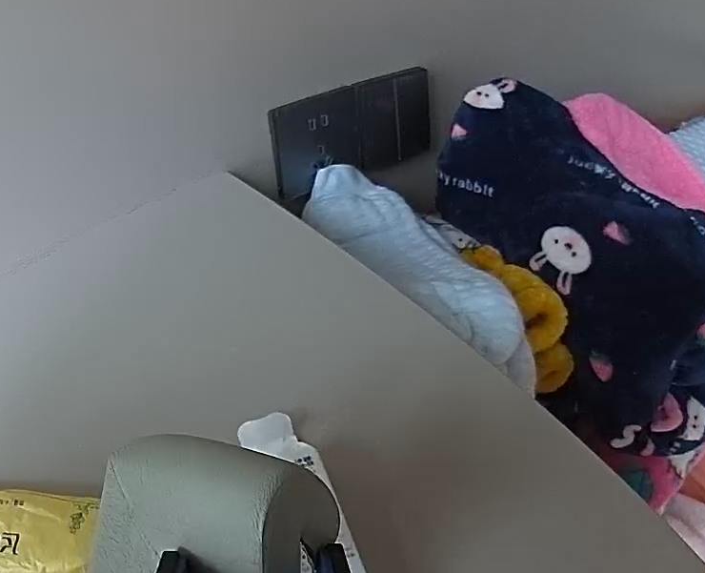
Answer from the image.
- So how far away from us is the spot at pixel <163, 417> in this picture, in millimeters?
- Roughly 267 millimeters from the viewpoint.
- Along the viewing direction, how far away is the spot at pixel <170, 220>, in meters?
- 0.398 meters.
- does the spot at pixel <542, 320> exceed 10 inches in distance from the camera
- yep
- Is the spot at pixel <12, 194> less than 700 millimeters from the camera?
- yep
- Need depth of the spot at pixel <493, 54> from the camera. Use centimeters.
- Roughly 58.1 centimeters.
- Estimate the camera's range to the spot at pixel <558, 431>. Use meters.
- Roughly 0.261 meters from the viewpoint.
